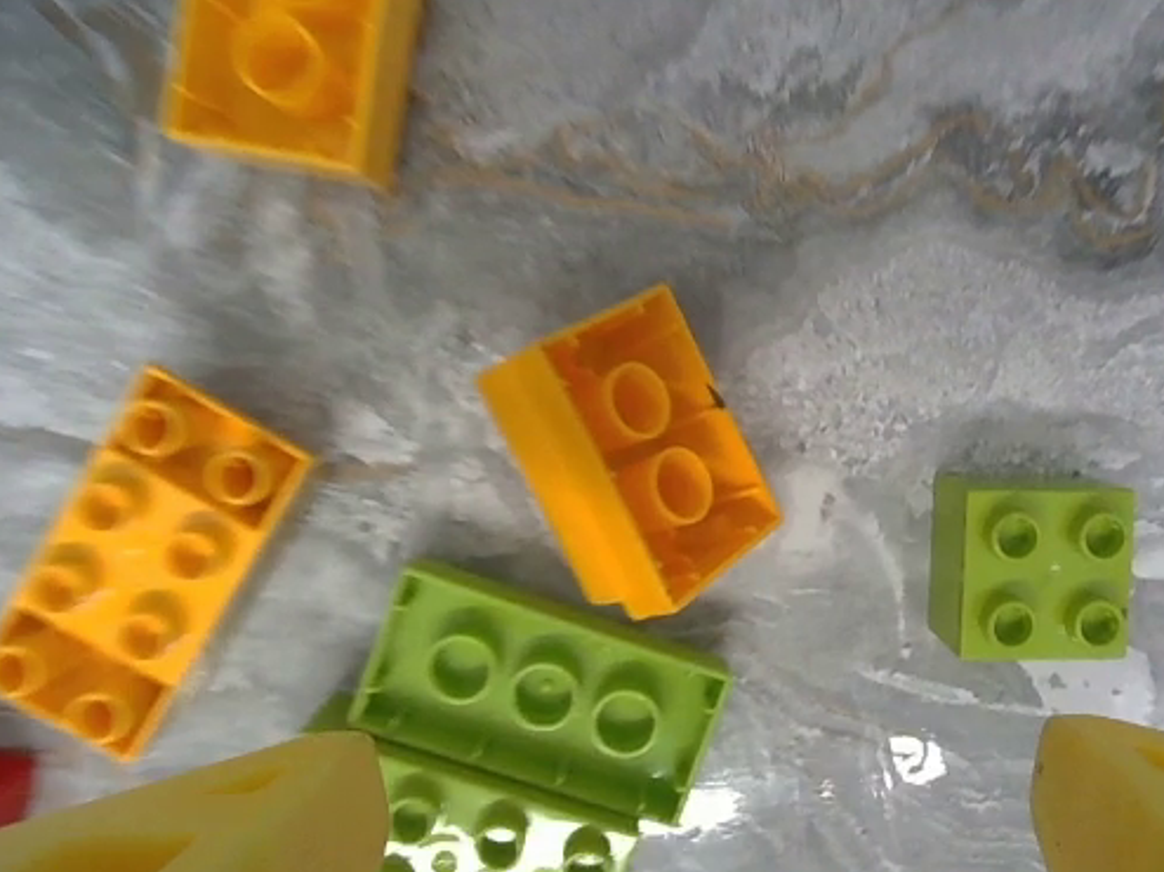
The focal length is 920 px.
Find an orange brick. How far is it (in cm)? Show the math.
Location: (613, 418)
Endpoints: (569, 328), (700, 589)
Size in pixels = √((700 - 569)² + (589 - 328)²) = 292 px
True size ≈ 4.7 cm
Depth = focal length × true size / size in pixels = 920 × 4.7 / 292 = 14.8 cm
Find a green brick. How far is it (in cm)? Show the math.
Location: (1033, 576)
Endpoints: (931, 565), (1131, 574)
Size in pixels = √((1131 - 931)² + (574 - 565)²) = 200 px
True size ≈ 3.6 cm
Depth = focal length × true size / size in pixels = 920 × 3.6 / 200 = 16.6 cm
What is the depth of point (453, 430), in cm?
17.6
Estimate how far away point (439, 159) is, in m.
0.172
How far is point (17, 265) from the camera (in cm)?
16.9
